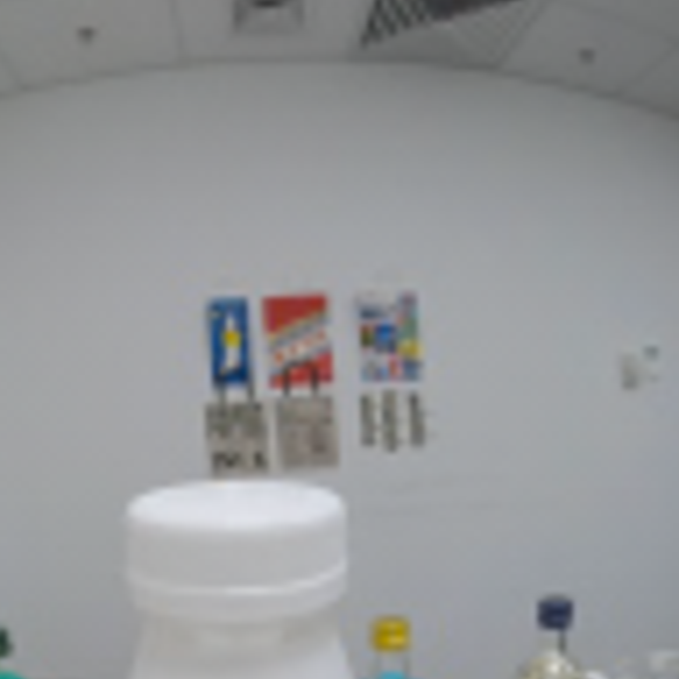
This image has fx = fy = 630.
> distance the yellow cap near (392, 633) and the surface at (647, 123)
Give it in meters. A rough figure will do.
2.8m.
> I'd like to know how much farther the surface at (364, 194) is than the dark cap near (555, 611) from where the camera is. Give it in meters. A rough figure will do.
1.9m.
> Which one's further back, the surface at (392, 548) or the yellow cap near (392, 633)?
The surface at (392, 548).
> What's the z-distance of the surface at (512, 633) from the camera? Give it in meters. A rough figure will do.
2.0m.
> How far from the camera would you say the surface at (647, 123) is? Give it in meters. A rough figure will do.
2.4m.
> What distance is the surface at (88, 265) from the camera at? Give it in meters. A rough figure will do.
1.9m.
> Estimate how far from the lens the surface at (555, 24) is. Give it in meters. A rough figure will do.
1.9m.
